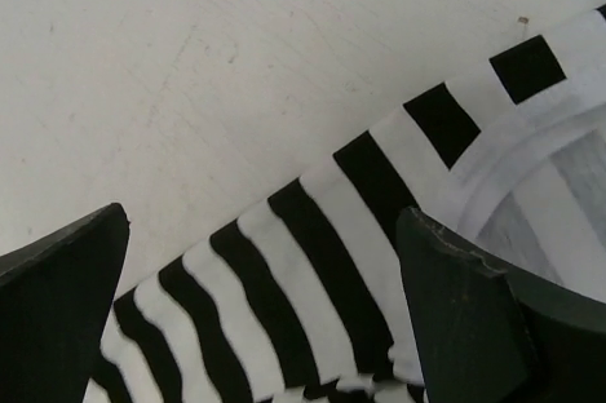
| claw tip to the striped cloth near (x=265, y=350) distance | 0.13 metres |
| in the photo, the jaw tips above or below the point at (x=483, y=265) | above |
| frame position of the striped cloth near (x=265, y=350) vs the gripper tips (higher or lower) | lower |
